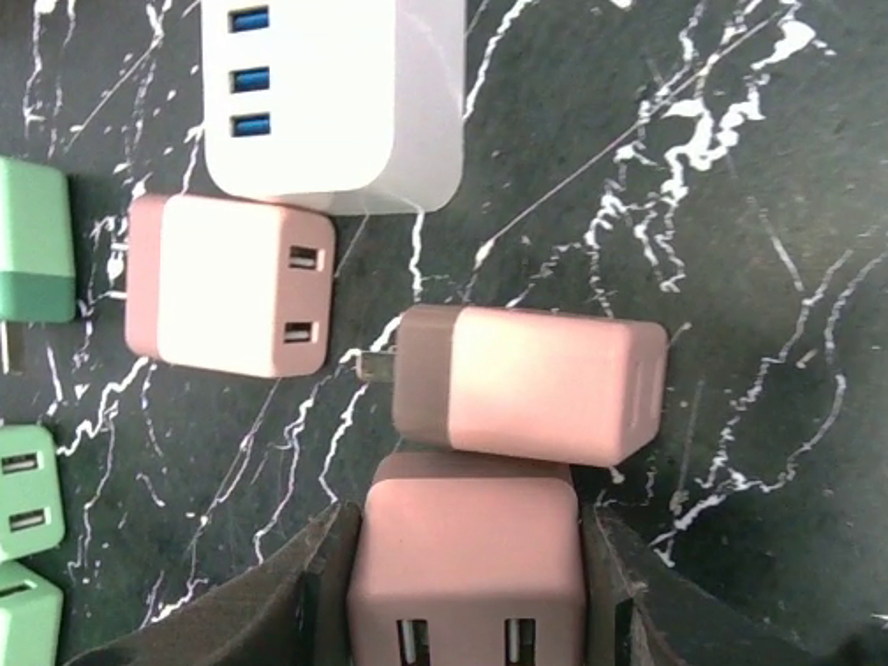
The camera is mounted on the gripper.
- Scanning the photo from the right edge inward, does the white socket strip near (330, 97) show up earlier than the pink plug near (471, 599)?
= no
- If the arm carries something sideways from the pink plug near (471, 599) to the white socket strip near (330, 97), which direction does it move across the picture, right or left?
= left
